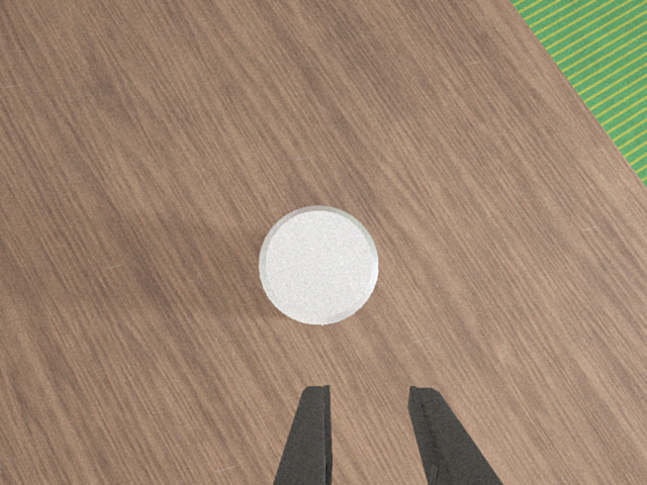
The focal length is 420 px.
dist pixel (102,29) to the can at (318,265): 12.4 inches
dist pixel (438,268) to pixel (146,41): 12.8 inches
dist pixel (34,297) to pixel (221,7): 11.7 inches
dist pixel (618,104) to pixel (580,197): 40.4 inches
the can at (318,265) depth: 8.9 inches
